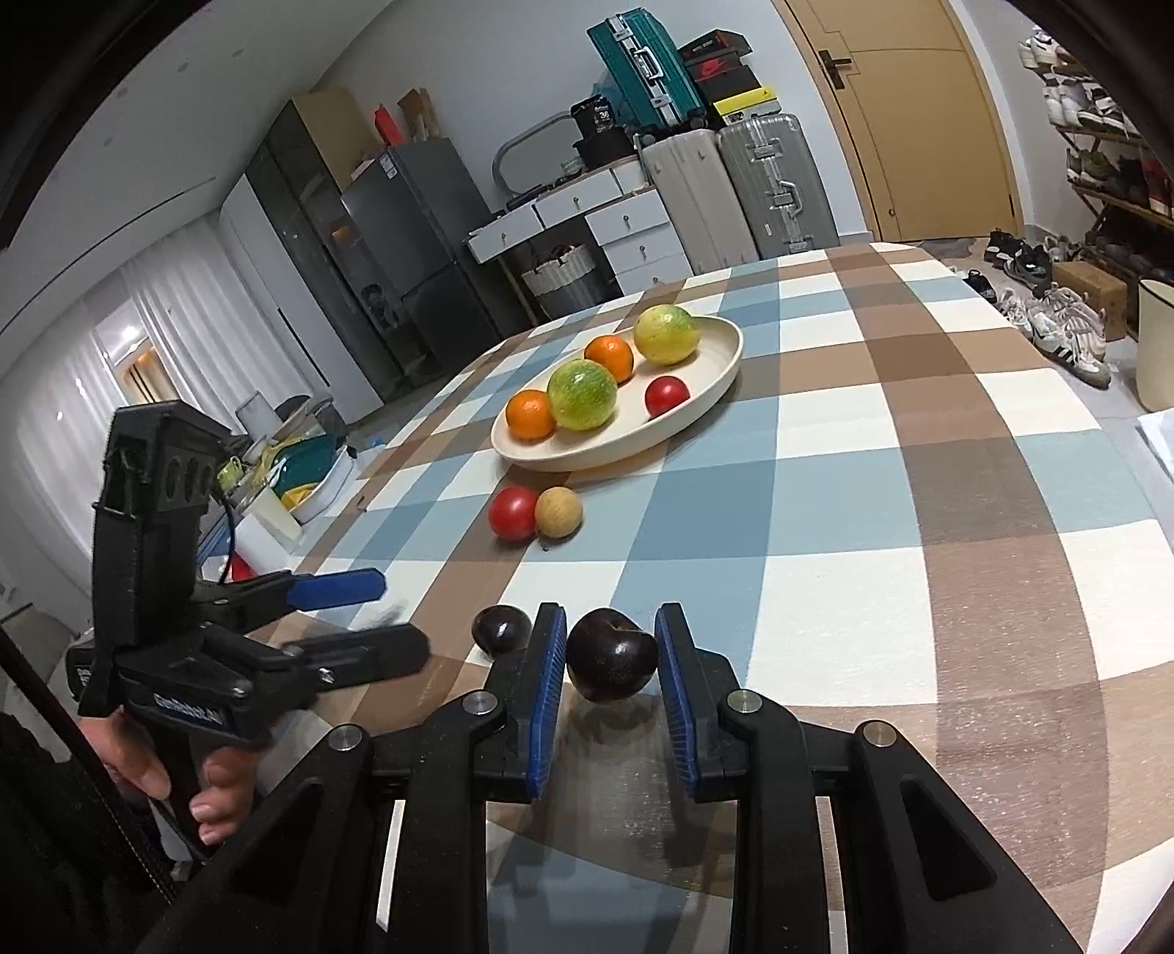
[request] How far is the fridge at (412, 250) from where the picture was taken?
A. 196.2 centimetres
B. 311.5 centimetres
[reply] A
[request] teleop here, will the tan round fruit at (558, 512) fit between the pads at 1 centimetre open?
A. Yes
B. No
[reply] B
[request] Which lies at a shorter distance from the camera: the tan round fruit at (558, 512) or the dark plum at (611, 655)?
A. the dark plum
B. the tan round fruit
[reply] A
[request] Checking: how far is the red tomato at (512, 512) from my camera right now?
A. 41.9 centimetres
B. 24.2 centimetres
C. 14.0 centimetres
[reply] B
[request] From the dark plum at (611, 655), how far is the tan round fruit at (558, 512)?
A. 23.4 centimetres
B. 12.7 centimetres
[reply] B
